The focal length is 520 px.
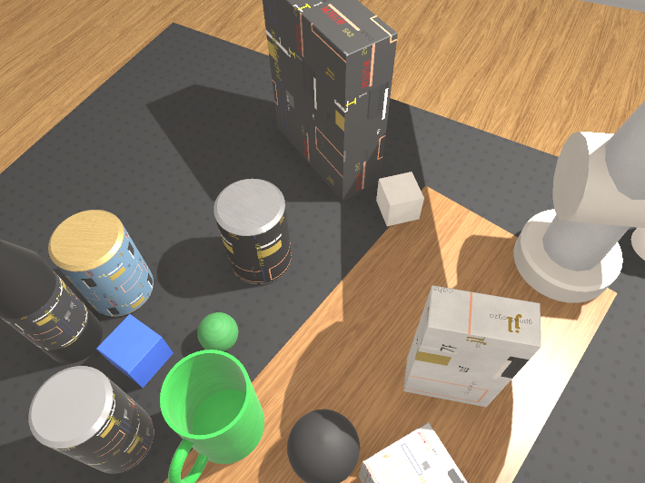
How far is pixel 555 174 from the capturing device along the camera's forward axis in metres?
0.529

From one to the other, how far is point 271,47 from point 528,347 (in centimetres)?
45.0

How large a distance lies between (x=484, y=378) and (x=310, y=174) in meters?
0.358

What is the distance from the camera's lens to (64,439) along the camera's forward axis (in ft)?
1.296

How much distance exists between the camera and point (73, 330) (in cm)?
51.7

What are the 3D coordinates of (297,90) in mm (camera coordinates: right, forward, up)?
(-30, 621, 181)

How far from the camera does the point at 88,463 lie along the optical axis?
0.448 m

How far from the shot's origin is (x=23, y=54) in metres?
1.982

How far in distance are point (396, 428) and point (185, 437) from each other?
0.211 meters

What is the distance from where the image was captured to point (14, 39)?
79.99 inches

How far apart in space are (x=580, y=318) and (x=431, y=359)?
9.10 inches

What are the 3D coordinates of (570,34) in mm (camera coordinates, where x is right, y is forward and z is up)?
(953, 1994, 798)

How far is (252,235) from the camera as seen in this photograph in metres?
0.517

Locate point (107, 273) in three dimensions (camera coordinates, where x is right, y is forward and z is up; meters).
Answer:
(-0.214, 0.514, -0.032)

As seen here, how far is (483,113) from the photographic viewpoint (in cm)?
176.3

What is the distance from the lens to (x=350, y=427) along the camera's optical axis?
1.514 ft

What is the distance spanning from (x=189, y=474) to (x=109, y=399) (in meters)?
0.107
